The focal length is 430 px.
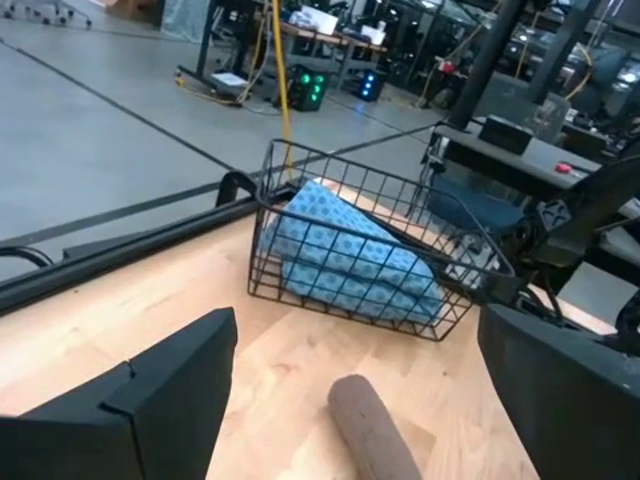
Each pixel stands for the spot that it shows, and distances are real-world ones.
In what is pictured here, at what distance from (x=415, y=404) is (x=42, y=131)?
2694 millimetres

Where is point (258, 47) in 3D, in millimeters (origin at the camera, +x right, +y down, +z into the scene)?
(-563, -1747, 3925)

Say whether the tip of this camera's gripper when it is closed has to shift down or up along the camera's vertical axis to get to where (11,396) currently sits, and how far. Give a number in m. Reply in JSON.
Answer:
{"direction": "down", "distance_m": 0.087}

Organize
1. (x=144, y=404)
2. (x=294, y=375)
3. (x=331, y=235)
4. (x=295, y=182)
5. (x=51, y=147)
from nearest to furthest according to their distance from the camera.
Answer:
(x=144, y=404) → (x=294, y=375) → (x=331, y=235) → (x=295, y=182) → (x=51, y=147)

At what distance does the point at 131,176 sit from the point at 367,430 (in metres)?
2.288

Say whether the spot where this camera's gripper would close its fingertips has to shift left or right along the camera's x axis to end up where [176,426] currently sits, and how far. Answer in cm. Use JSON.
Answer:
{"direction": "left", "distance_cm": 3.4}

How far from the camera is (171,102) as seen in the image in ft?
11.477

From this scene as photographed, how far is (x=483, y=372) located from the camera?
0.494 meters

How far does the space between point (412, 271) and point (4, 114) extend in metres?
2.801

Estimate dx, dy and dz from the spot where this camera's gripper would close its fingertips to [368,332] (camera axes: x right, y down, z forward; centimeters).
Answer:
(4.5, 8.4, 37.7)

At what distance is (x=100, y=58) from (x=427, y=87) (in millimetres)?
3627

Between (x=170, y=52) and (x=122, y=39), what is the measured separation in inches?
19.40

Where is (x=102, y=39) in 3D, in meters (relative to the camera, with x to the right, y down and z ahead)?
(-2.192, -2.016, 4.325)

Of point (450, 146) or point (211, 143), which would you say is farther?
point (211, 143)

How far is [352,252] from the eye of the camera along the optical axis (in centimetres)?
47.6

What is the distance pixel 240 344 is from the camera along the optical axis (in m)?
0.405

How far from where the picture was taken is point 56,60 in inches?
135.44

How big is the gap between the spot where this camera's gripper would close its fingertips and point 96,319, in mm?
336

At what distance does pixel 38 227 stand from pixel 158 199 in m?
0.592

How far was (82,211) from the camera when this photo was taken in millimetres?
1897

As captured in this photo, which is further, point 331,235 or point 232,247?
point 232,247

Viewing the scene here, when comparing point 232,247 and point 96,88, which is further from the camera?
point 96,88

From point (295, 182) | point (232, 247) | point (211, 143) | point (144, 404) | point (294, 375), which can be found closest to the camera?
point (144, 404)

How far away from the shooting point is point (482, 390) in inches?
18.39

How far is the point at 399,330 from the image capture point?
0.510 m

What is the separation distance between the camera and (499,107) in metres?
1.020

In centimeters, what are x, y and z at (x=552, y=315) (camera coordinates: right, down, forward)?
(34.7, 11.2, 63.9)
